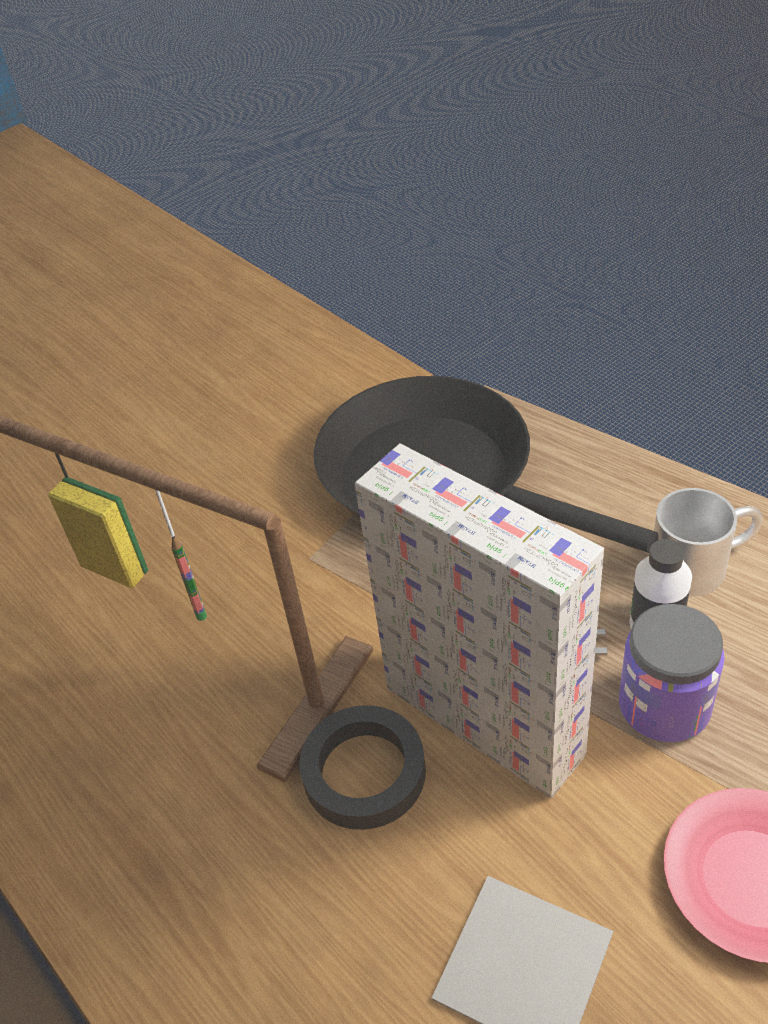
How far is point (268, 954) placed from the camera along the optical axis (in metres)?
0.84

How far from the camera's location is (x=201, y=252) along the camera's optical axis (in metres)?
1.57

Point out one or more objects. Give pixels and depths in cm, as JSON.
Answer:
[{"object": "mug", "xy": [704, 525], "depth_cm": 106.7}, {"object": "jar", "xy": [671, 672], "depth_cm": 86.5}]

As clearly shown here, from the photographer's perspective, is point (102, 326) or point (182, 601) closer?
point (182, 601)

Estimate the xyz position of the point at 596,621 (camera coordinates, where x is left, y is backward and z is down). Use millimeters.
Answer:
(-160, -793, 82)

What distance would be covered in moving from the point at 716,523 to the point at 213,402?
627 mm

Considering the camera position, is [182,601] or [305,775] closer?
[305,775]

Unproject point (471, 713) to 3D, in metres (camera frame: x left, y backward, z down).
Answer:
(-0.076, -0.912, 0.174)

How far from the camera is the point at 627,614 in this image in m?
1.04

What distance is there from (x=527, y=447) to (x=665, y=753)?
369mm

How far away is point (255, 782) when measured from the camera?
94.8 centimetres

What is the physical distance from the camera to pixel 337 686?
3.271 ft

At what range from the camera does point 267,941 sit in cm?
84.8

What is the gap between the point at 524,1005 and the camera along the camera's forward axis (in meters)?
0.79

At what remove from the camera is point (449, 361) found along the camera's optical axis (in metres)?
2.37

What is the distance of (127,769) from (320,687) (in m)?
0.19

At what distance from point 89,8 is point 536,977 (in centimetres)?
416.5

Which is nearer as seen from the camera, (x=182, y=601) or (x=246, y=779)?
(x=246, y=779)
